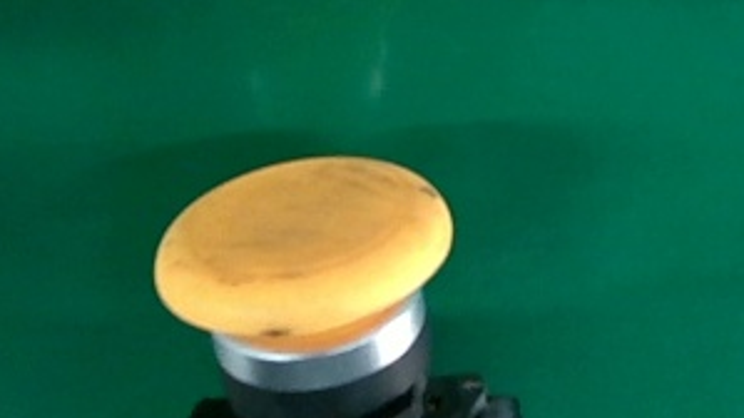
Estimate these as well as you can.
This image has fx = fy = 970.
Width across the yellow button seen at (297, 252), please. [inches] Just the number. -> 1.6
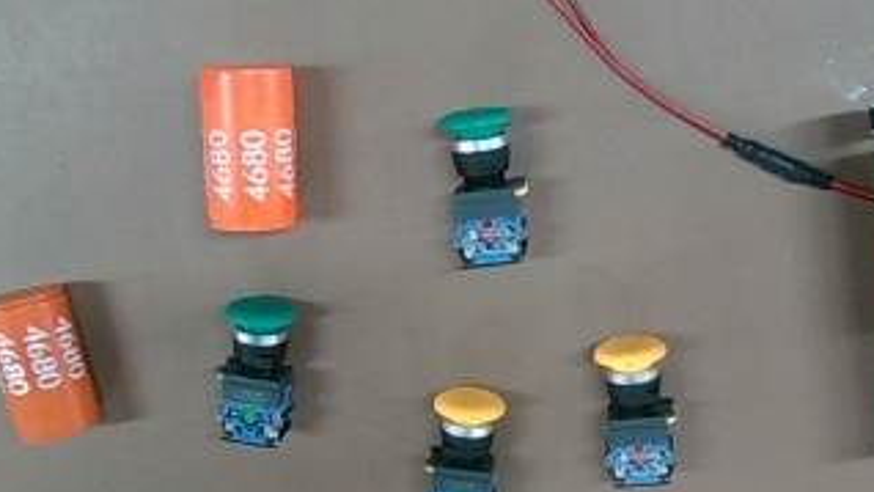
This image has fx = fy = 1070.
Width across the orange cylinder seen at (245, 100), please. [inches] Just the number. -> 1.8
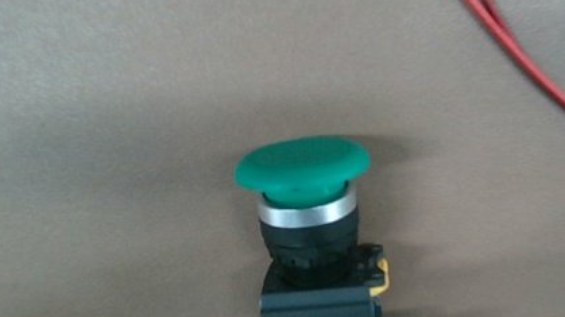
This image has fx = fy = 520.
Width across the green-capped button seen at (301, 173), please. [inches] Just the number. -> 1.4
